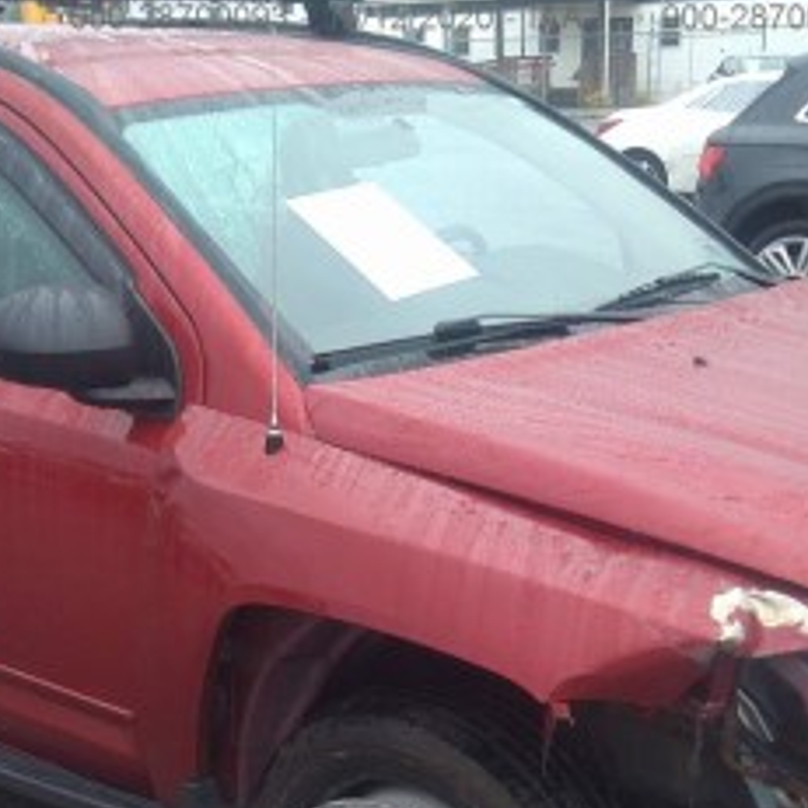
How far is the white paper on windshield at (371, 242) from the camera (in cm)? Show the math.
Edges: (287, 200), (478, 273)
Real span ~ 40.7 cm
Span in pixels = sqrt((478 - 287)**2 + (273 - 200)**2) = 204 px
Focal length ~ 1790 px
Distance = focal length * real span / span in pixels = 1790 * 40.7 / 204 = 357.1 cm
